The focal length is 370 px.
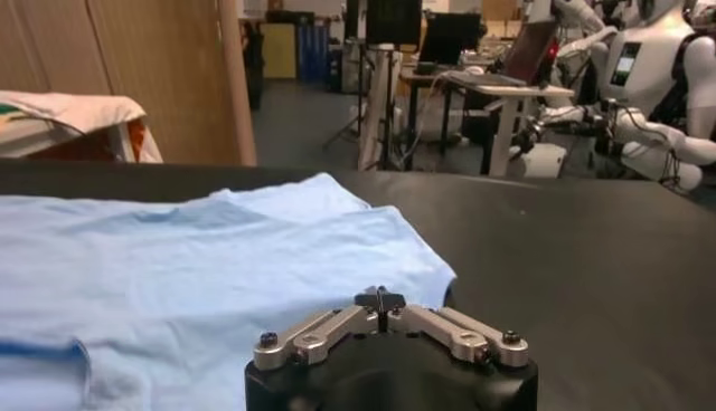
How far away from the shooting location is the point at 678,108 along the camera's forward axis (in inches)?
55.80

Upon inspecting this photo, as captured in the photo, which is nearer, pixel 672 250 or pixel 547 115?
pixel 672 250

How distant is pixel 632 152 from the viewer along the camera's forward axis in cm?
153.1

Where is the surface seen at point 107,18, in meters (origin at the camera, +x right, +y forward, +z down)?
(-1.040, 1.503, -0.797)

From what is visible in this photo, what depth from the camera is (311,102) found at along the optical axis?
5.32m

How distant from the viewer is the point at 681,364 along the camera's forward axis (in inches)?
9.60

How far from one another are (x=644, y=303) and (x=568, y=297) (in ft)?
0.20

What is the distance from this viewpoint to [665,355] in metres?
0.25

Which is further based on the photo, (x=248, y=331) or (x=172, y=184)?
(x=172, y=184)

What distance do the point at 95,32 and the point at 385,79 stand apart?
4.835ft

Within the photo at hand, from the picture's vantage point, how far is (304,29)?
6.24m

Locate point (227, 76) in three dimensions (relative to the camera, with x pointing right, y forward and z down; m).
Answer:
(-0.657, 1.820, -0.671)

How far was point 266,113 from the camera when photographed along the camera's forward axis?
464.2 cm

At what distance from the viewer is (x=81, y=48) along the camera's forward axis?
5.216 ft

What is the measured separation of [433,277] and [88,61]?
193.5 cm

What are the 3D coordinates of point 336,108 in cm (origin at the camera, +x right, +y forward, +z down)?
(-31.9, 496.5, -138.3)

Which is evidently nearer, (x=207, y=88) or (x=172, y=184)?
(x=172, y=184)

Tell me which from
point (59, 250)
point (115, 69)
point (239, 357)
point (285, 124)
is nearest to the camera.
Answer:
point (239, 357)

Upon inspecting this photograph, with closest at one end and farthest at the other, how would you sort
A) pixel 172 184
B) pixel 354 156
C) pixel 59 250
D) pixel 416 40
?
pixel 59 250 → pixel 172 184 → pixel 416 40 → pixel 354 156

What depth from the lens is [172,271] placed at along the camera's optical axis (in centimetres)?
32.1

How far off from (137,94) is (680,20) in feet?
7.33

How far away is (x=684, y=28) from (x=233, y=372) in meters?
1.86

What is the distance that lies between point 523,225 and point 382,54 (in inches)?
81.52
